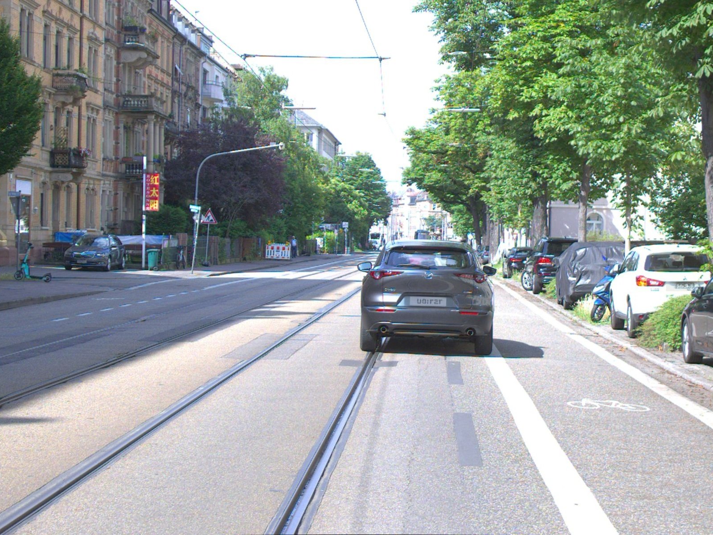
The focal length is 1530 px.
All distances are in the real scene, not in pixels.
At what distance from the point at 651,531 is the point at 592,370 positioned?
1088cm

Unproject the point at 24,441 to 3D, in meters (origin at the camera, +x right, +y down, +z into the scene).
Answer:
(-2.38, 1.24, 10.96)

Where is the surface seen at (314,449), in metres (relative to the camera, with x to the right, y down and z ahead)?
(-0.30, 1.30, 11.00)

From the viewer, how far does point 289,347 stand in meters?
21.0

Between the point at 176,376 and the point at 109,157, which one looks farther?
the point at 109,157

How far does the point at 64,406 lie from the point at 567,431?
4.35 meters

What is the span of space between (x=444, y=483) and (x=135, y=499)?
1.98 meters

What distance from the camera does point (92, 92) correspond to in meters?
71.5

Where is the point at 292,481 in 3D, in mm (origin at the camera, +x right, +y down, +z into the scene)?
(-406, 1336, 9592)

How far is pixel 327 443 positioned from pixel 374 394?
3.50 m

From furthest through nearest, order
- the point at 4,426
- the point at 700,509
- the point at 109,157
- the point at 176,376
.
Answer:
1. the point at 109,157
2. the point at 176,376
3. the point at 4,426
4. the point at 700,509

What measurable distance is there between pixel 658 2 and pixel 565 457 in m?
13.6

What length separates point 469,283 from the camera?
768 inches

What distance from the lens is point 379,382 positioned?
1637 centimetres

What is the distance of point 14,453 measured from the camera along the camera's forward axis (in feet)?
34.0

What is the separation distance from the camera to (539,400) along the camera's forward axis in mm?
14800

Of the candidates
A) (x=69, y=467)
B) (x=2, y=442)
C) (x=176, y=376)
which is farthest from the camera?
(x=176, y=376)

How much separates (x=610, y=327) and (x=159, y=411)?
684 inches

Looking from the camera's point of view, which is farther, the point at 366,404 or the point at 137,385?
the point at 137,385

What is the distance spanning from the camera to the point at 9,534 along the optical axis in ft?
25.4

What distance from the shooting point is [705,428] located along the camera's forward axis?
42.9ft

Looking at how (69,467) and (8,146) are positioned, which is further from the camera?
(8,146)

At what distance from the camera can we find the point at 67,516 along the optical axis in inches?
326
